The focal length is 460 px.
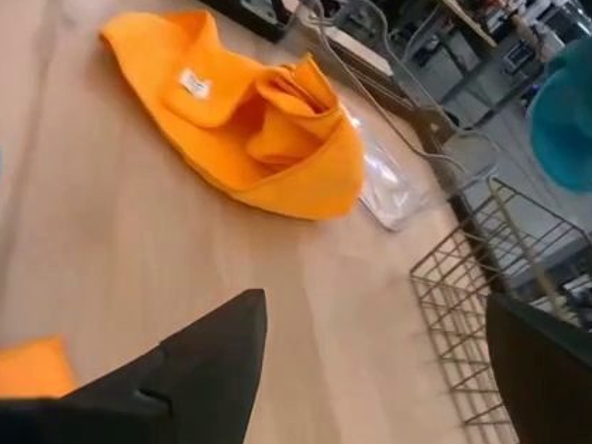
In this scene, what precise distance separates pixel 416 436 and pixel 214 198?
8.86 inches

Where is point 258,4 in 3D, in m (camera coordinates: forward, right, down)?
(0.536, -0.042, -0.251)

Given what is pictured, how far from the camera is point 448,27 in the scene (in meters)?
3.812

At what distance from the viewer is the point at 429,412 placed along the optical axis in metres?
0.343

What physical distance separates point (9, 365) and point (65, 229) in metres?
0.082

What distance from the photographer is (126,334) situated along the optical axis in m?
0.239

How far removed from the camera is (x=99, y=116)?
316 mm

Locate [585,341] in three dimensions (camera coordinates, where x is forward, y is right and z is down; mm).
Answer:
(75, 50, 21)

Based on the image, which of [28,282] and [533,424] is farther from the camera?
[28,282]

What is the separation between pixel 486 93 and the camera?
3974 millimetres

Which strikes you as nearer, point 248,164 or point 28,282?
point 28,282

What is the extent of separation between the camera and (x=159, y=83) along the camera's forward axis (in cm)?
36.6

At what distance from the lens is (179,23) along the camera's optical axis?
1.370 ft

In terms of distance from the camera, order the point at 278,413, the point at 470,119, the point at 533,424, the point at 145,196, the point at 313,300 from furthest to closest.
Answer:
the point at 470,119
the point at 313,300
the point at 145,196
the point at 278,413
the point at 533,424

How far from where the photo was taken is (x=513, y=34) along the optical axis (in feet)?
11.032

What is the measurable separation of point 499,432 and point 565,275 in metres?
2.345

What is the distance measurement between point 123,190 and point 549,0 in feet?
12.803

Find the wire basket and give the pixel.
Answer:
[455, 300]
